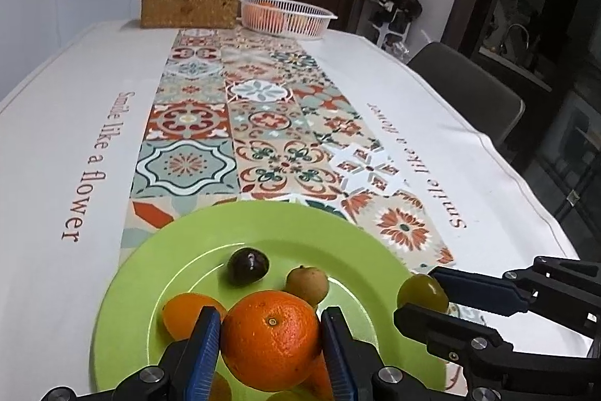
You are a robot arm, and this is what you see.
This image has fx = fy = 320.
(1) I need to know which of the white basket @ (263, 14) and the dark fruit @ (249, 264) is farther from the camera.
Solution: The farther one is the white basket.
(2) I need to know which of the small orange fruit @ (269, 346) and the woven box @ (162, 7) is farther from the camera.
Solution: The farther one is the woven box.
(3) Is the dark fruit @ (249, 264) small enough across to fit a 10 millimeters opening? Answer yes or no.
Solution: no
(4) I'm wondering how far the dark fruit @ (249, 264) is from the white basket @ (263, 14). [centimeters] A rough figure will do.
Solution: Close to 75 centimeters.
